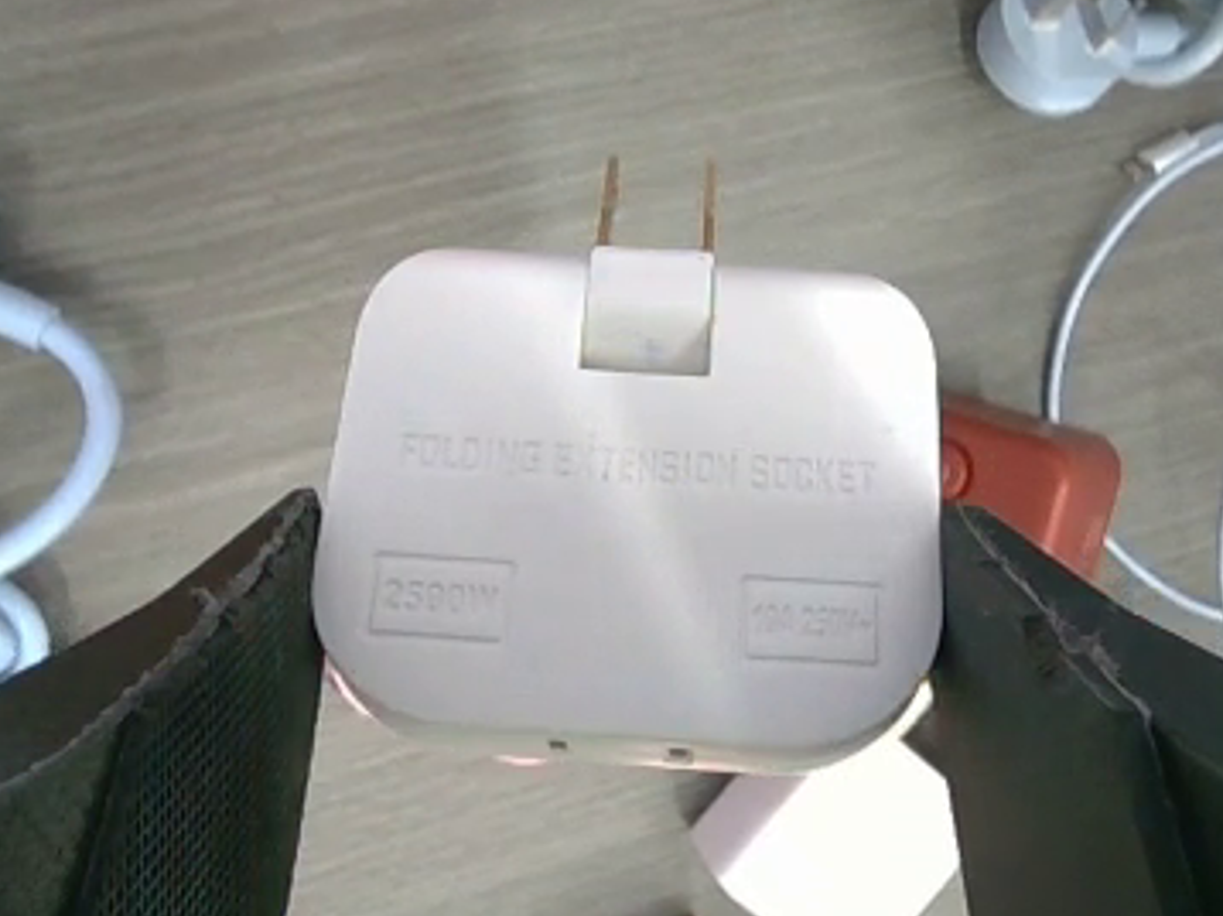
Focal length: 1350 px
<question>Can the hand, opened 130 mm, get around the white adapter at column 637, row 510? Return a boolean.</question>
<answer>True</answer>
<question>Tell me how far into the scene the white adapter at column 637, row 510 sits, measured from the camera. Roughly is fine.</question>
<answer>About 134 mm.</answer>
